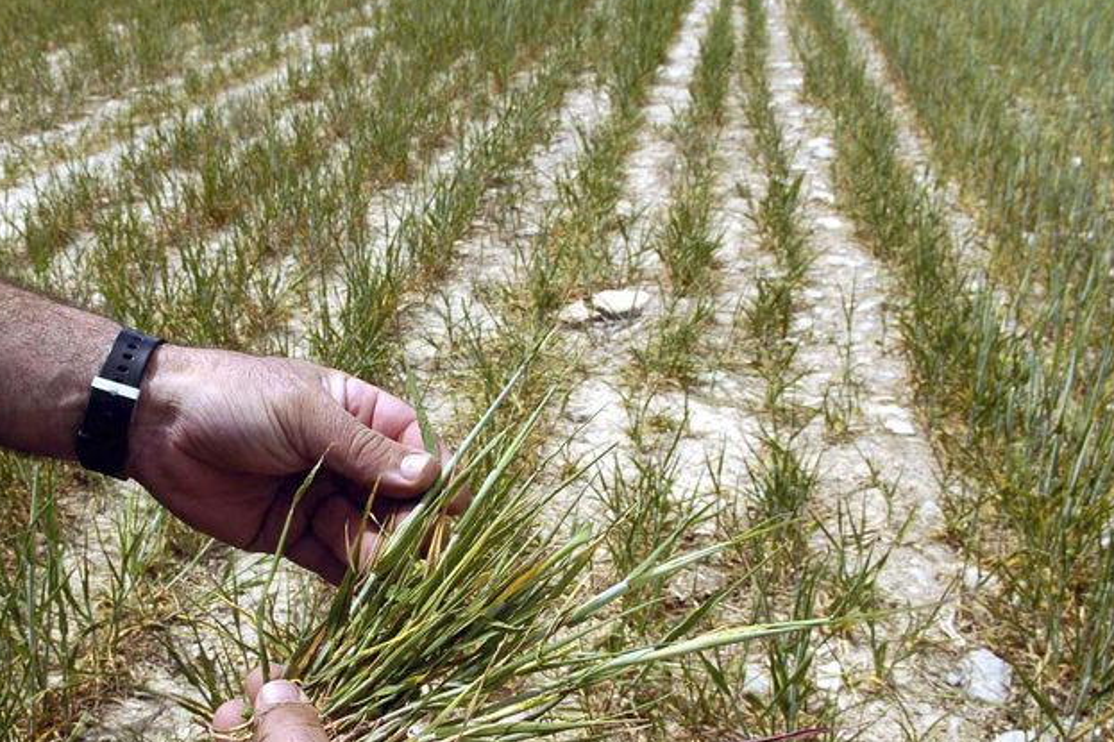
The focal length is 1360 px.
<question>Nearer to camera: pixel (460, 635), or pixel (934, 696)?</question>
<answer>Pixel (460, 635) is closest.</answer>
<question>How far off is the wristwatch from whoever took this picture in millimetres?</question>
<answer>Somewhere near 589 millimeters.</answer>
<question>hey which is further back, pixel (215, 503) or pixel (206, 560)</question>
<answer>My answer is pixel (206, 560).</answer>
